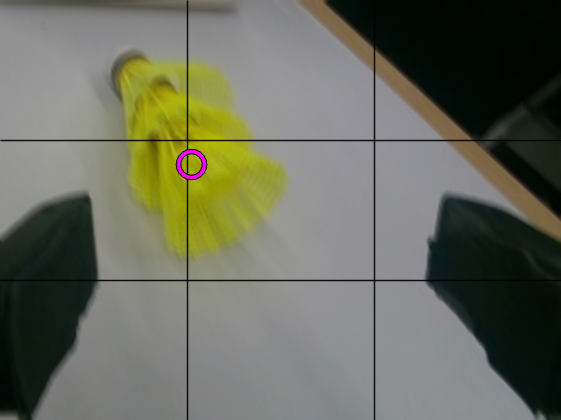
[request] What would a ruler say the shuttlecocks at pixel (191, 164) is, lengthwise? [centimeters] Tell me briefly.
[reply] Roughly 12.5 cm at its longest.
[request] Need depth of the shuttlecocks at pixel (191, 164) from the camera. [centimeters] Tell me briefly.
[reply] About 18.5 cm.
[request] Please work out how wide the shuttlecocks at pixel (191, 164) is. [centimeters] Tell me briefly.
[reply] 6.2 cm wide.
